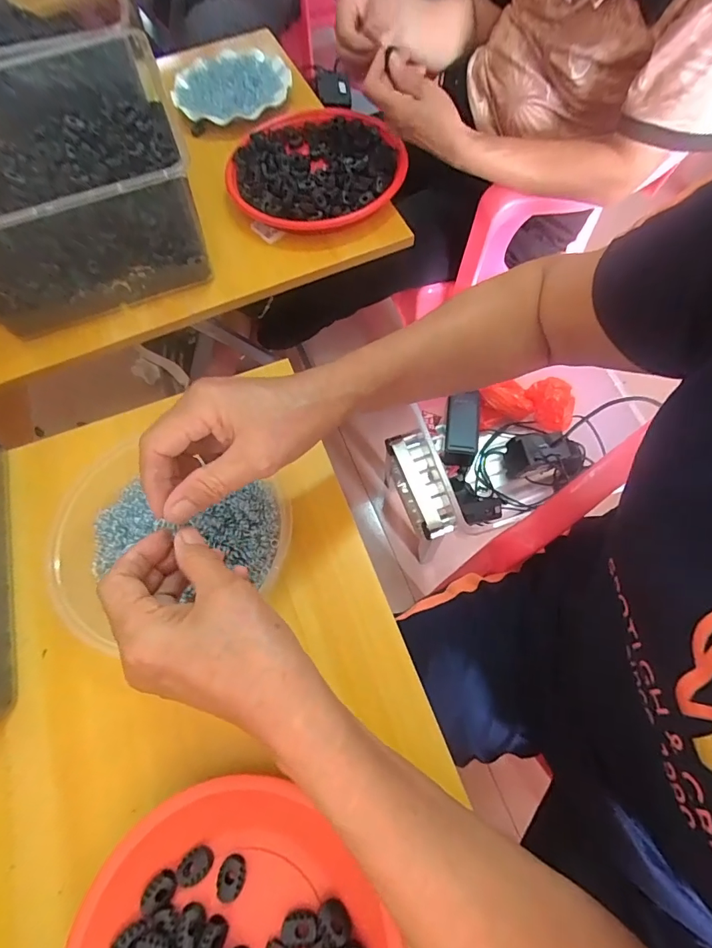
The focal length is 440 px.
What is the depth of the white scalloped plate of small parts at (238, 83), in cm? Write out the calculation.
Edges: (171, 99), (291, 75)
Actual size ~ 19.6 cm
Size in the image = sqrt((291 - 171)**2 + (99 - 75)**2) = 122 px
Distance from the camera = focal length * actual size / size in the image = 440 * 19.6 / 122 = 70.7 cm
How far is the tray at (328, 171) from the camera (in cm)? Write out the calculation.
Edges: (226, 188), (407, 155)
Actual size ~ 25.3 cm
Size in the image = sqrt((407 - 226)**2 + (188 - 155)**2) = 184 px
Distance from the camera = focal length * actual size / size in the image = 440 * 25.3 / 184 = 60.5 cm
